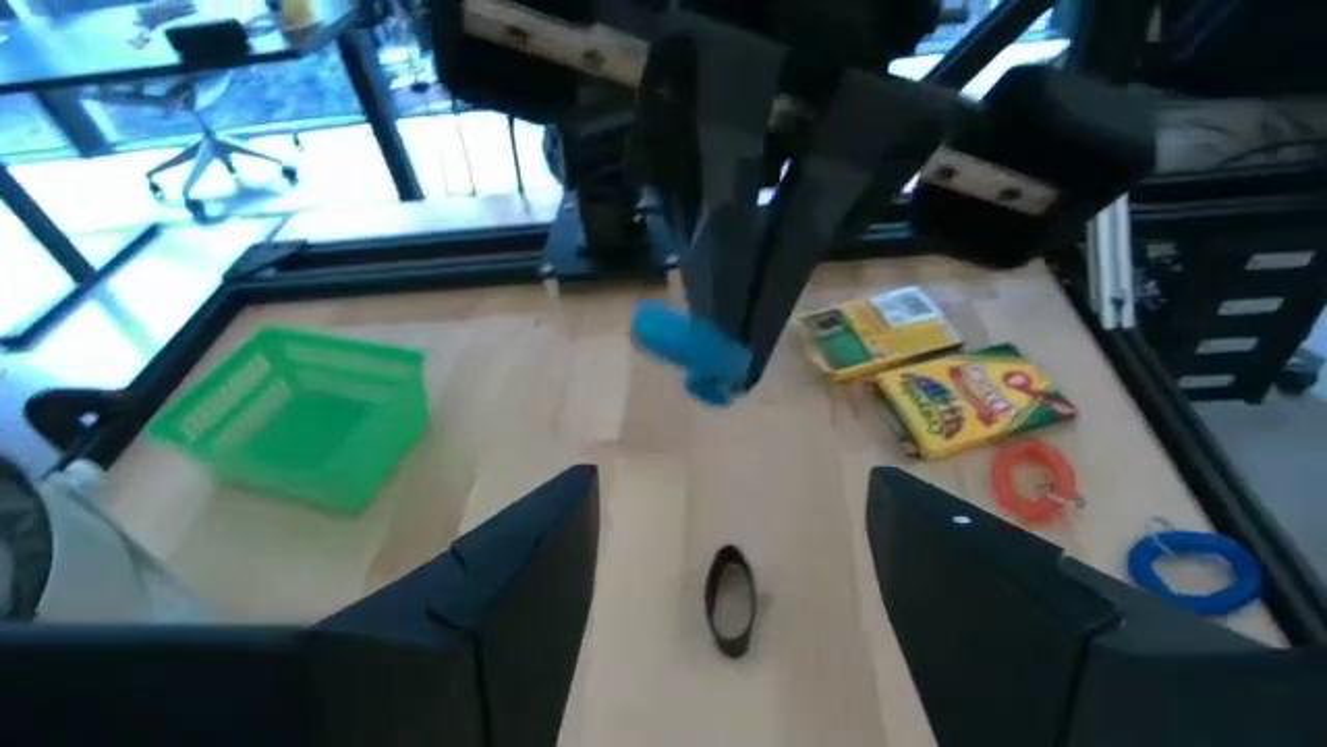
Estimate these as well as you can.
> Would it be a mistake to say the orange coil is smaller than the basket at <301, 422>?
no
> Which side should I shove the orange coil from, left or right, so it slides out of the frame across the more distant side edge?
right
> Should the robot plan a narrower path for the basket at <301, 422> than for the orange coil?
no
> Should the camera pan right to bring the orange coil to the centre of the shot?
yes
